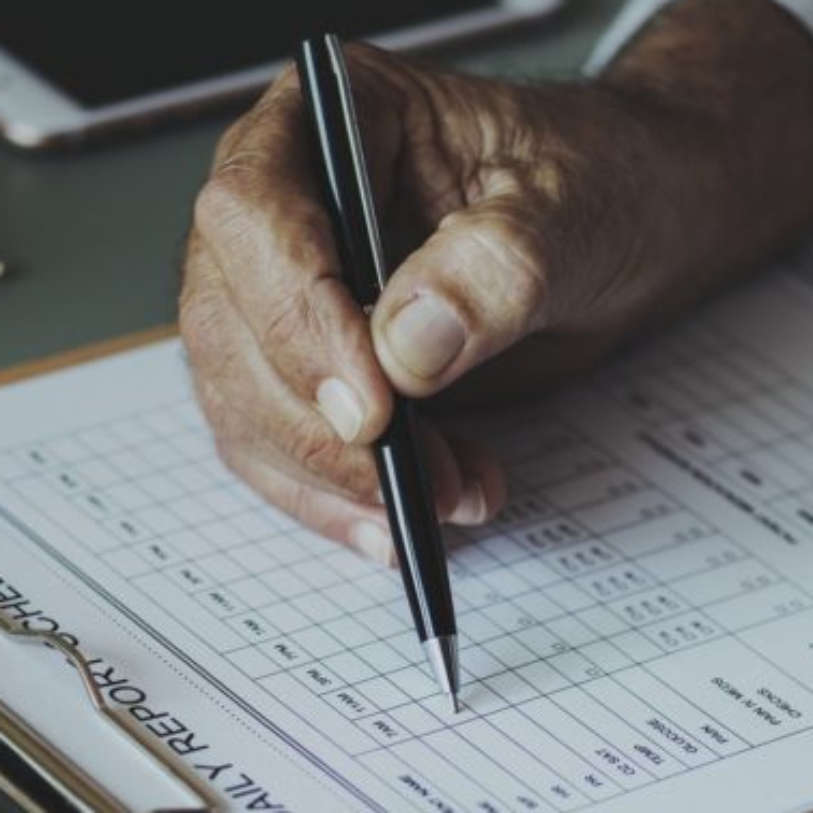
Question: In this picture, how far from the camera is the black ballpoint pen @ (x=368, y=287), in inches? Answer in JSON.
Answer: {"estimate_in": 32.7}

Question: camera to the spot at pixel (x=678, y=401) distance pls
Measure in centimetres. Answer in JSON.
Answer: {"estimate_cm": 91.1}

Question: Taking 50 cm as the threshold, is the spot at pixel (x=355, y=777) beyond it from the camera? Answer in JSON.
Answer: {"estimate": true}

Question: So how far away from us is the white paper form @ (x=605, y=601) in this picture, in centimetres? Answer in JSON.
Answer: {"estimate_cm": 82.7}

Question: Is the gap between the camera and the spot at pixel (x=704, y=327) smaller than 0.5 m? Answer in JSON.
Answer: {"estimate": false}

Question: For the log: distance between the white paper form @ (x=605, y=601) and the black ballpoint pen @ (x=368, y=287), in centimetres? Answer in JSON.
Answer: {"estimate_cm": 8.3}

